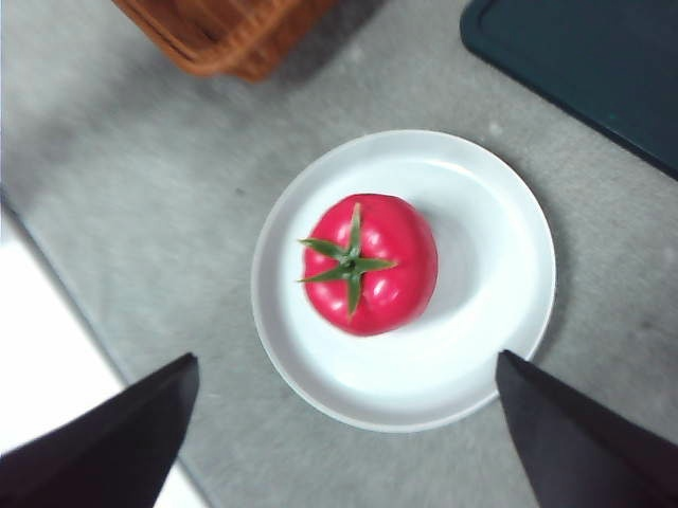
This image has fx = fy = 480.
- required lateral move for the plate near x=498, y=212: Right.
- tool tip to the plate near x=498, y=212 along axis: 17.6 cm.
